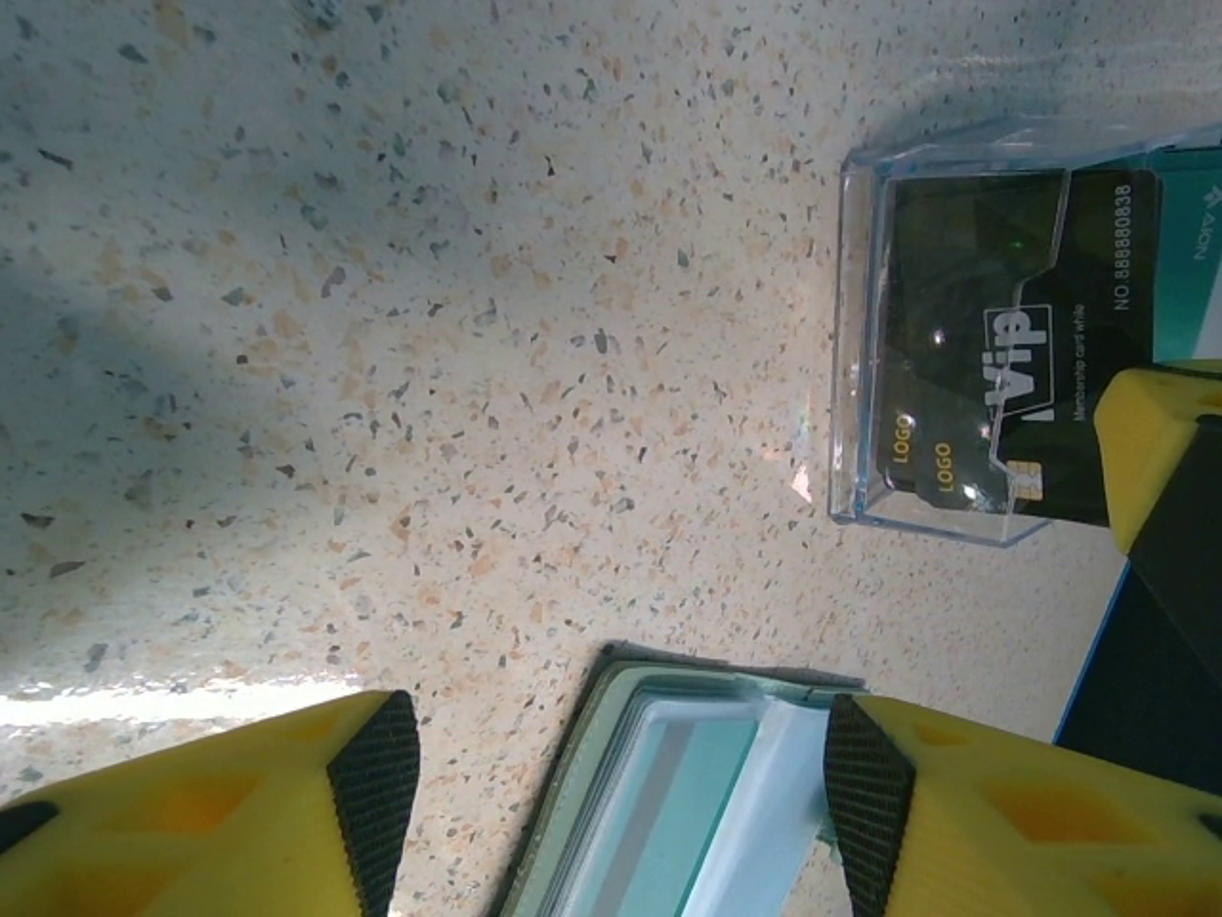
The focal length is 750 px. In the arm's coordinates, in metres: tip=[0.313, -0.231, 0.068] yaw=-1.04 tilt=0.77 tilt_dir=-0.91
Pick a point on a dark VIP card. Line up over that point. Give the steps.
Dark VIP card: pixel (993, 365)
Where the gripper would land: (402, 564)
Gap right in the picture: about 0.145 m
Gap up in the picture: about 0.018 m
Picture right, in the arm's axes = (cos(yaw), sin(yaw)) = (cos(-1.04), sin(-1.04)) = (0.506, -0.862)
Picture up, in the arm's axes = (-sin(yaw), cos(yaw)) = (0.862, 0.506)
Move = gap right * picture right + gap up * picture up = 0.145 * (0.506, -0.862) + 0.018 * (0.862, 0.506) = (0.089, -0.116) m
New position = tip + move = (0.313, -0.231) + (0.089, -0.116) = (0.402, -0.347) m
Length of the move = sqrt(0.089^2 + (-0.116)^2) = 0.146 m
Lined up to begin with (within 0.02 m)? 0.146 >= 0.02, so no
